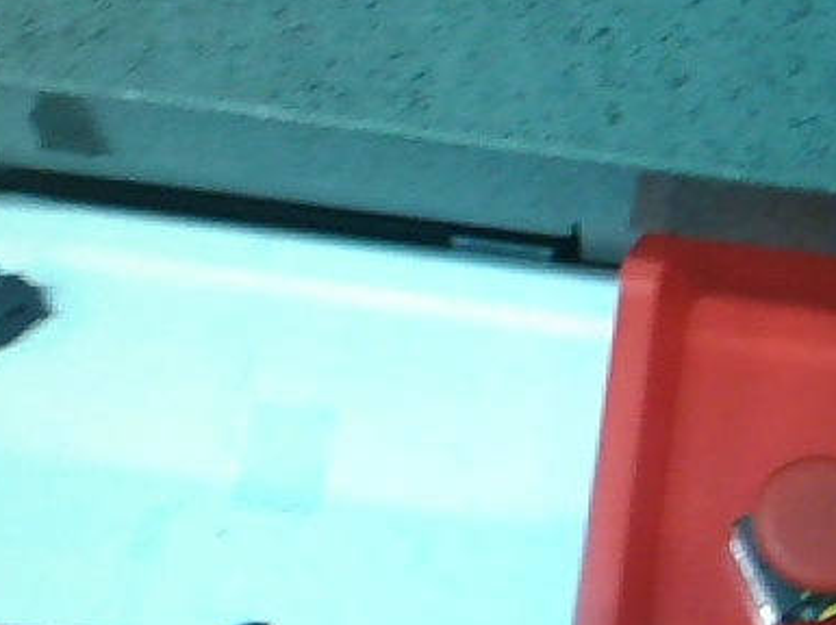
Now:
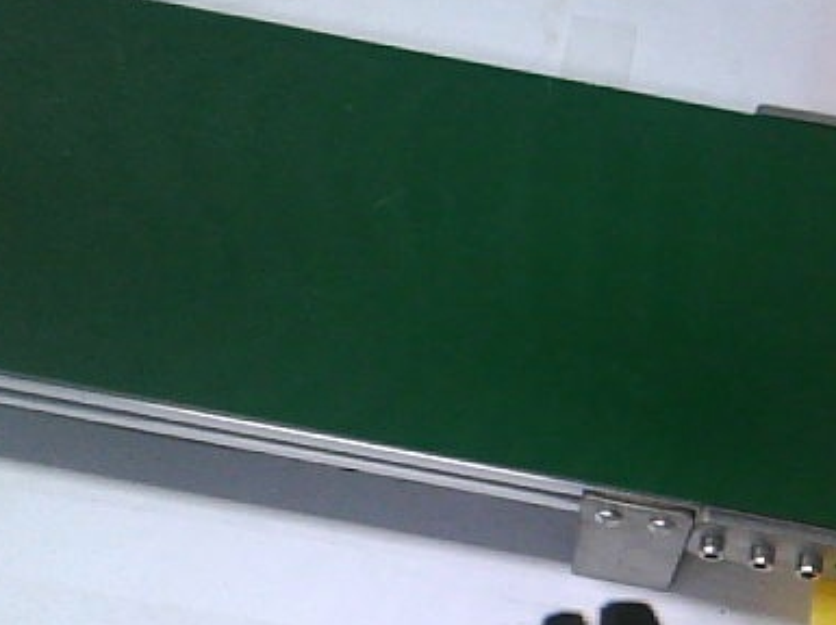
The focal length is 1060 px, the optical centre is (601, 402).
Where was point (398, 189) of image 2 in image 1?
out of view
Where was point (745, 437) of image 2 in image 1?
out of view
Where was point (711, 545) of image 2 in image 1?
out of view
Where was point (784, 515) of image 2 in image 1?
out of view
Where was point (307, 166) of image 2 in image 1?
out of view
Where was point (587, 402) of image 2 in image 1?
out of view
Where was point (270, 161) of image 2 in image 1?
out of view
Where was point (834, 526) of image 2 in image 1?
out of view
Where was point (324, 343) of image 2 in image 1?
out of view
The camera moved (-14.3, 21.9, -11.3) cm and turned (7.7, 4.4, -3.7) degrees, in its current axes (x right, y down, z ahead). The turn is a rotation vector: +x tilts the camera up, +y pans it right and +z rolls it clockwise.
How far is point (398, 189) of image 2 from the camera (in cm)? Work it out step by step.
In image 1: out of view, so can't triangulate
Depth by eye ≈ 34.9 cm
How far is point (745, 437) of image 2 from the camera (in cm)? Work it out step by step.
In image 1: out of view, so can't triangulate
Depth by eye ≈ 31.5 cm
